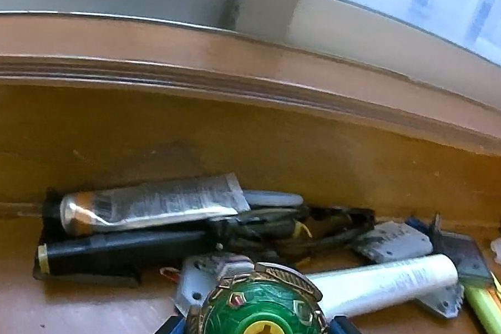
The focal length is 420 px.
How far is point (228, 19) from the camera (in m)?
0.304
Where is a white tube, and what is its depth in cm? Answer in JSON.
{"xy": [391, 285], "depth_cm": 24.9}
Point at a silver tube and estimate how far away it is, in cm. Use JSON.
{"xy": [147, 207], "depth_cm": 22.4}
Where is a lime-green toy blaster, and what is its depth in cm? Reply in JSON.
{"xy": [496, 313], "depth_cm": 26.5}
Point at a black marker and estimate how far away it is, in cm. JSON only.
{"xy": [119, 252], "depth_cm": 20.7}
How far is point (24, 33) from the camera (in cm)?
21.0
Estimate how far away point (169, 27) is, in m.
0.276
